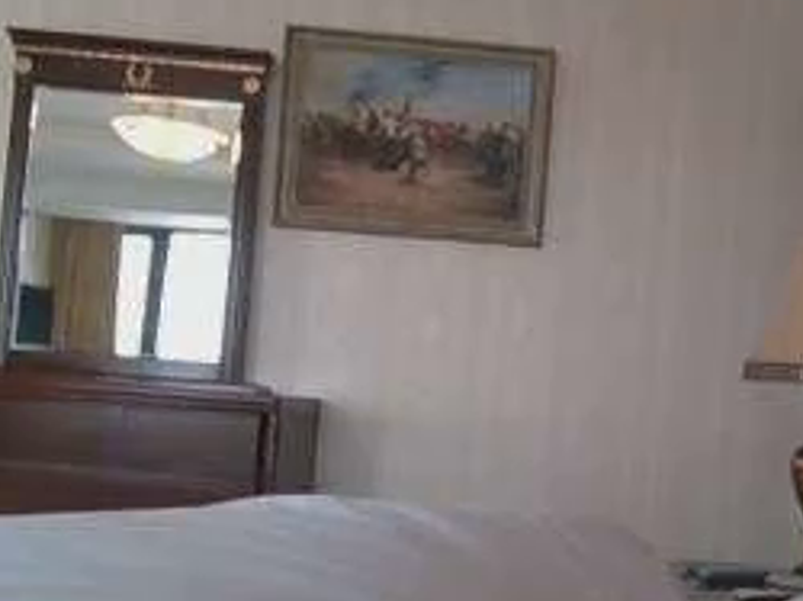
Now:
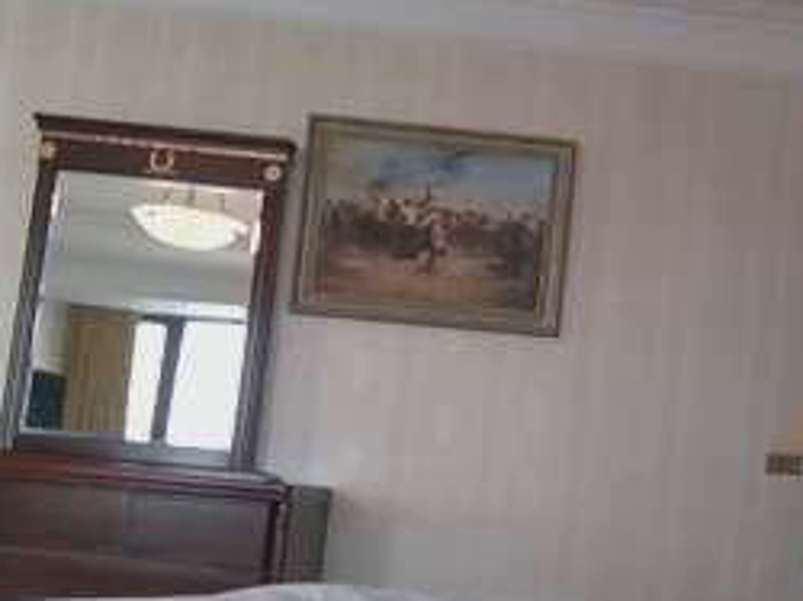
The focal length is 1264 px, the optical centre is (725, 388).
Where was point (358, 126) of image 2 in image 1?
[335, 37]
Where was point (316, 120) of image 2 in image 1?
[293, 31]
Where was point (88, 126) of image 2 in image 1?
[63, 40]
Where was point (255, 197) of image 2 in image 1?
[234, 110]
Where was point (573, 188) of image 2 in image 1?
[552, 96]
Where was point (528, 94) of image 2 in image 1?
[505, 2]
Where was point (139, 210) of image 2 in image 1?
[119, 124]
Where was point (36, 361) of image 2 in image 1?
[24, 276]
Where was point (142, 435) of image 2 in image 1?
[132, 349]
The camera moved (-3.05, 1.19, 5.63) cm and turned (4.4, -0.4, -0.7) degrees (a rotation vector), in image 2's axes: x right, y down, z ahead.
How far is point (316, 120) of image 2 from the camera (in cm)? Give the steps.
Match in image 1: (293, 31)
Lens distortion: small
Corrected for the turn = (293, 31) rotated by (-4.4, 0.4, 0.7) degrees = (314, 129)
Disparity in y = 129 - 120 = 9 px, too small to triangulate
Depth by eye: about 367.2 cm
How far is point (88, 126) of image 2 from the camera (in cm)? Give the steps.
Match in image 1: (63, 40)
Lens distortion: too large to triangulate
Depth by eye: about 352.6 cm
